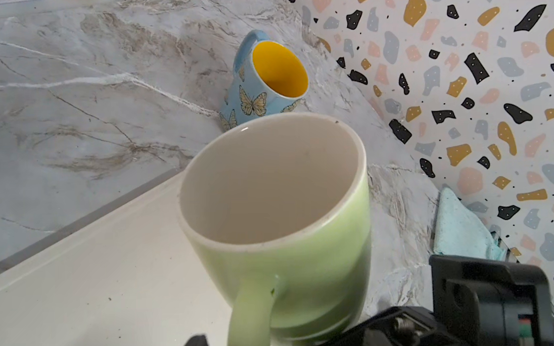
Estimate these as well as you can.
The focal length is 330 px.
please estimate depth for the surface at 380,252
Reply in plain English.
The image puts the surface at 380,252 at a depth of 51.9 cm.
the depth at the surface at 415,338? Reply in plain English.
The camera is separated from the surface at 415,338 by 13.0 cm.
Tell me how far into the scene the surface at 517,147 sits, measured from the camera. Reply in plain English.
The camera is separated from the surface at 517,147 by 63.3 cm.
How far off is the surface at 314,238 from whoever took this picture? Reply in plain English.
The distance between the lens and the surface at 314,238 is 11.2 cm.
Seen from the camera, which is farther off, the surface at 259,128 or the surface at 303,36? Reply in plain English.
Measured from the camera, the farther of the surface at 259,128 and the surface at 303,36 is the surface at 303,36.
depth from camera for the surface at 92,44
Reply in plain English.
The distance from the camera to the surface at 92,44 comes out to 43.1 cm.
